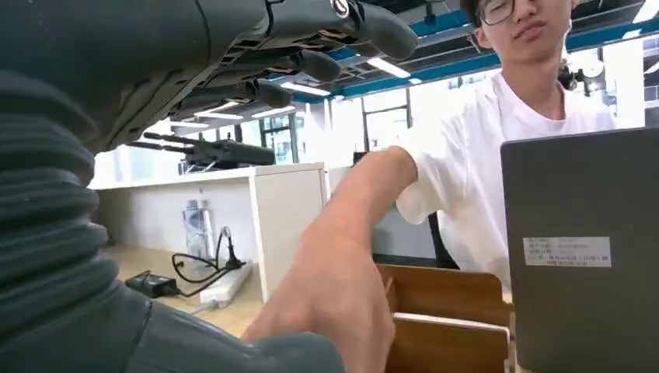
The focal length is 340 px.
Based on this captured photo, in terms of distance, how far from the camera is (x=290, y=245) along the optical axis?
2.081 feet

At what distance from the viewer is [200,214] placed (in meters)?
0.954

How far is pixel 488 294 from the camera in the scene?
310 mm

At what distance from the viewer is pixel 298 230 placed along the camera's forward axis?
0.651 meters

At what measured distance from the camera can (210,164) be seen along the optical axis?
68.8 cm

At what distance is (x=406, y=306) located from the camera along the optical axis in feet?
1.135

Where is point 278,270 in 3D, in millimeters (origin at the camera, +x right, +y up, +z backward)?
(-89, -148, -611)

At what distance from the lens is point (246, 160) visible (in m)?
0.696

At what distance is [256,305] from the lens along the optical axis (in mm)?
607

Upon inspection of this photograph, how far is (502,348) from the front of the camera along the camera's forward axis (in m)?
0.268
